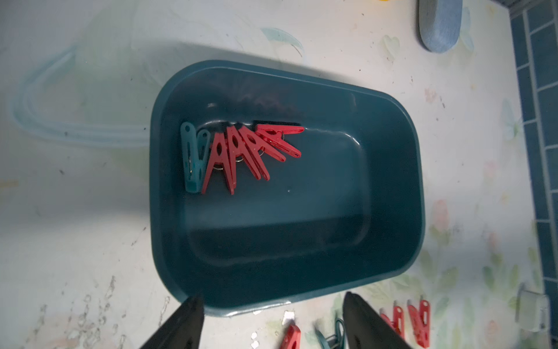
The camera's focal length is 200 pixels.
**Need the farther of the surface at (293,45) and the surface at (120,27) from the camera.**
the surface at (293,45)

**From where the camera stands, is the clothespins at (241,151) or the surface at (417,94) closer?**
the clothespins at (241,151)

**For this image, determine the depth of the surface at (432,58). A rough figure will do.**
33cm

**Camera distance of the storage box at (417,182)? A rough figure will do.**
21cm

